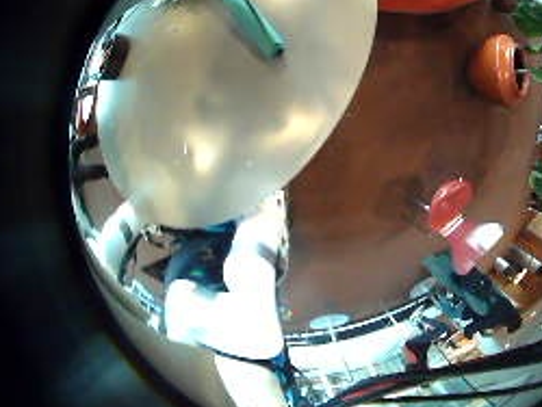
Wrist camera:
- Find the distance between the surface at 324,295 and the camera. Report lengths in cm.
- Roughly 194.3cm.
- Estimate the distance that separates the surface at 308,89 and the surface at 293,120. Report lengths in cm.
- I'd say 6.0cm.
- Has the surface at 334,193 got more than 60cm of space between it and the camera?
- Yes
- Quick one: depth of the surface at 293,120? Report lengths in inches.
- 10.6in, roughly.
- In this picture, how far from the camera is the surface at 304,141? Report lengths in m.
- 0.285m or so.
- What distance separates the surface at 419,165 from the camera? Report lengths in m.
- That's 0.920m.
